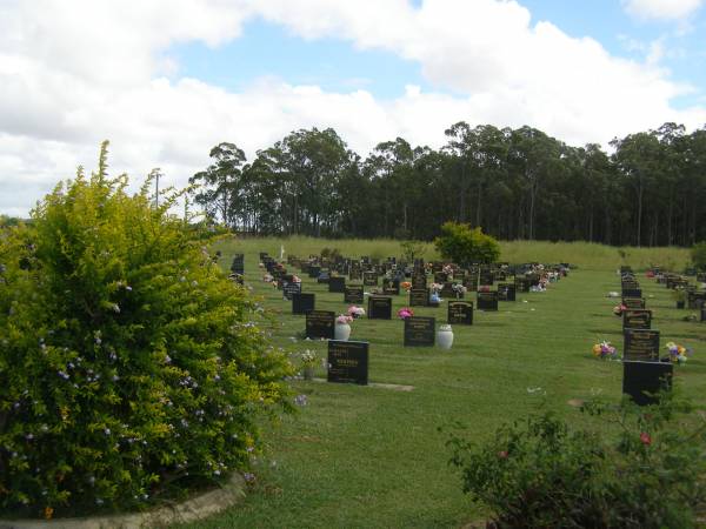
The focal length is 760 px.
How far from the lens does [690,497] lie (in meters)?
3.76

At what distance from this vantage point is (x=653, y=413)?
436 centimetres

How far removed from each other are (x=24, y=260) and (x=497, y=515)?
3.73 metres

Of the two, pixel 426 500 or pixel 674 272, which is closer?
pixel 426 500

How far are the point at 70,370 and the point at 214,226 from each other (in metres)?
1.78

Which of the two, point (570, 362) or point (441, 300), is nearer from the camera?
point (570, 362)

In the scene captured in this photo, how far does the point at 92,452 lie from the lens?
15.0 feet

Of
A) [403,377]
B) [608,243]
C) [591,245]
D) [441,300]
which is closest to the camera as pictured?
[403,377]

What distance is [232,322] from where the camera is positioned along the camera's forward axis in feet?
18.8

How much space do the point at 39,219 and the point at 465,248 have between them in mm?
38452

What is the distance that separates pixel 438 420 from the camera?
8.45 meters

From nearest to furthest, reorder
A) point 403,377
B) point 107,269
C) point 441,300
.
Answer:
point 107,269 → point 403,377 → point 441,300

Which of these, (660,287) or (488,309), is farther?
(660,287)

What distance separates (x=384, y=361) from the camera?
41.5 feet

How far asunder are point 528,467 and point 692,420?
213 inches

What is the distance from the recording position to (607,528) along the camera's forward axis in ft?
12.5

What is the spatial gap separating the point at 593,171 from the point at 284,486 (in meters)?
77.1

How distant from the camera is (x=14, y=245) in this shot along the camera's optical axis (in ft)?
17.5

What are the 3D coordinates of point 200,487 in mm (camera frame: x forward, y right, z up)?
(5406, -1080, -1581)

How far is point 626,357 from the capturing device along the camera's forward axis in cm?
1274

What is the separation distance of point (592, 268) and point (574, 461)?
5018cm

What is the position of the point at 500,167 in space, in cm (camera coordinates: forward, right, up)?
(7900, 1530, 1006)

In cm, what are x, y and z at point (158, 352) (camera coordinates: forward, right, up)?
(484, -124, -56)
